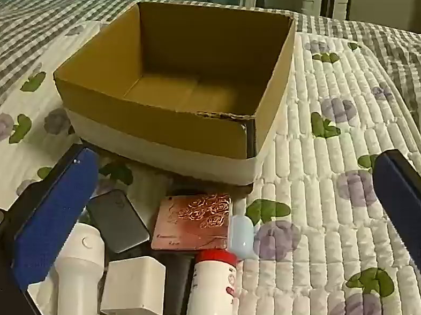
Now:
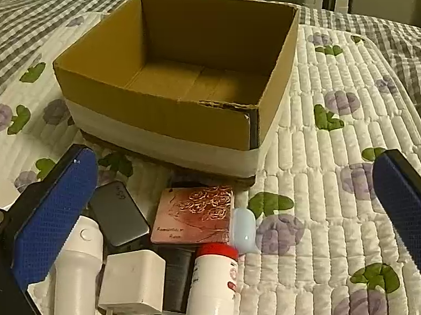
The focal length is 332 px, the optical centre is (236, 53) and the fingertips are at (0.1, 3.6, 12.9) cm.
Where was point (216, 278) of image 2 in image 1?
[215, 283]
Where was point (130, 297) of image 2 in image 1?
[132, 302]
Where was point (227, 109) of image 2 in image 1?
[224, 119]
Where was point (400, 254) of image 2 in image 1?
[395, 259]
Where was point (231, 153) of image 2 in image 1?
[228, 162]
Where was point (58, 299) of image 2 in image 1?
[61, 305]
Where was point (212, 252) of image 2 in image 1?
[211, 258]
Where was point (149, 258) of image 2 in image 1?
[149, 264]
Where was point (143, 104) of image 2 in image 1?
[141, 114]
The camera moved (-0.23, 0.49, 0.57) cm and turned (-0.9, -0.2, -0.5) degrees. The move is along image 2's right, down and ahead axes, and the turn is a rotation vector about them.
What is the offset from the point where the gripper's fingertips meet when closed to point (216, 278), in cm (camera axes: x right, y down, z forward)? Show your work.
In image 1: (215, 283)
Lens distortion: too large to triangulate
Depth by eye ~ 20.5 cm
Right of the camera ~ -1.5 cm
Down from the camera ~ 16.8 cm
From the fingertips = (right, down, depth) - fingertips = (-1.5, 16.8, 20.5) - (0.1, 3.6, 12.9) = (-1.6, 13.2, 7.6) cm
Between the fingers? no
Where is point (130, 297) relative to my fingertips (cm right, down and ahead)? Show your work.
In image 1: (132, 302)
Lens distortion: too large to triangulate
Depth by eye ~ 18.3 cm
Right of the camera ~ -7.7 cm
Down from the camera ~ 17.7 cm
From the fingertips = (right, down, depth) - fingertips = (-7.7, 17.7, 18.3) - (0.1, 3.6, 12.9) = (-7.8, 14.1, 5.4) cm
Between the fingers? no
